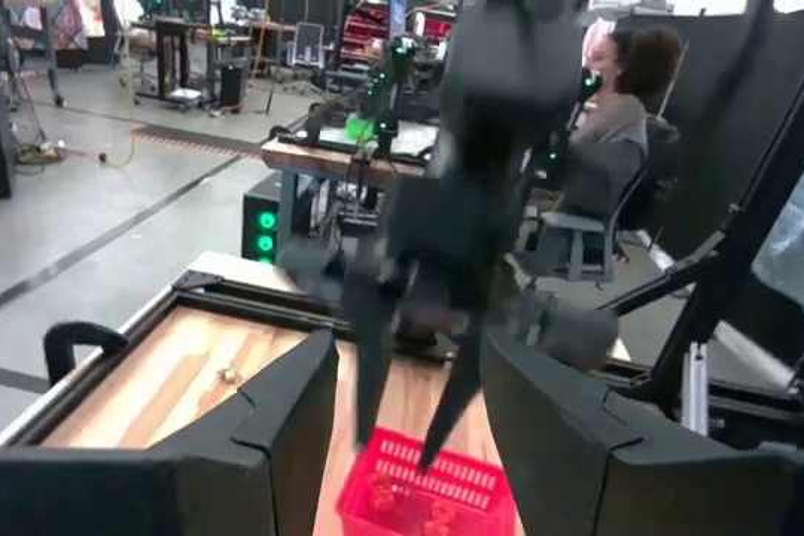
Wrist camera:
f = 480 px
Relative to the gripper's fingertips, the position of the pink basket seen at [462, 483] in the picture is lower.
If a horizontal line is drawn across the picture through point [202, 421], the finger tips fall above it.
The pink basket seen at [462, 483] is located 43cm from the end effector's fingertips.
